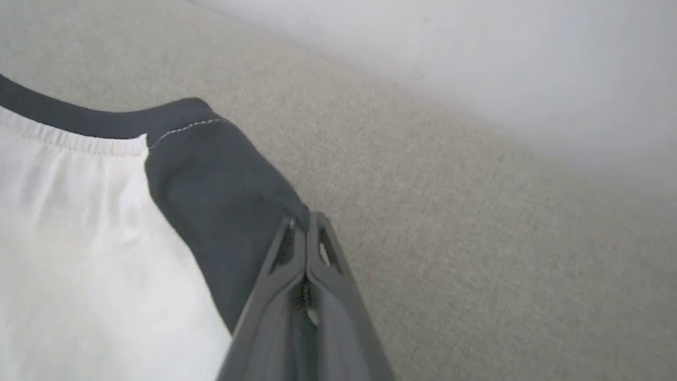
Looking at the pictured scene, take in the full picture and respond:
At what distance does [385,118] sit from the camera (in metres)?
0.260

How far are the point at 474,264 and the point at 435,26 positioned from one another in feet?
0.810

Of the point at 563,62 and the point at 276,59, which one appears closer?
the point at 276,59

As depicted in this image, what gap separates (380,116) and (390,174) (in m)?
0.052

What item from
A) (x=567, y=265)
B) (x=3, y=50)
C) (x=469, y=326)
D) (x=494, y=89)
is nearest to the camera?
(x=469, y=326)

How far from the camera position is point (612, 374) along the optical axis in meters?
0.190

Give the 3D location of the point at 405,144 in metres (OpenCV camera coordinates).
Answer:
(0.047, -0.033, 0.249)

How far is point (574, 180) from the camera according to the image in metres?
0.255

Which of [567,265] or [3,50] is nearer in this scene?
[567,265]

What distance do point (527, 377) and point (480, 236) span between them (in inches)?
3.00

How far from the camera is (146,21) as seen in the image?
11.45 inches

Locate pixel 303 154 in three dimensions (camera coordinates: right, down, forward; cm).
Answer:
(-2.4, -2.4, 23.1)

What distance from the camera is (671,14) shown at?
0.798 feet

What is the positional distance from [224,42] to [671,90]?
36.8cm

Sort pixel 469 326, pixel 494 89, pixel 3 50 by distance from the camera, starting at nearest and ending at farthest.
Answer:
pixel 469 326 → pixel 3 50 → pixel 494 89

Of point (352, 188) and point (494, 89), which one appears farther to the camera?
point (494, 89)

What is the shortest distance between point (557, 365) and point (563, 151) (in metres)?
0.269

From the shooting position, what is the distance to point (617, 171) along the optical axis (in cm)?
37.0

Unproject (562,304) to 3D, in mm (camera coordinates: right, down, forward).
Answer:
(125, 64, 205)

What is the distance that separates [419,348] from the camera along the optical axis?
0.181m

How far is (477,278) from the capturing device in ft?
0.670

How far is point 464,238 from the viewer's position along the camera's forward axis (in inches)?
8.51

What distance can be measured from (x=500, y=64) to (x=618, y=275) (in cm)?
21.3
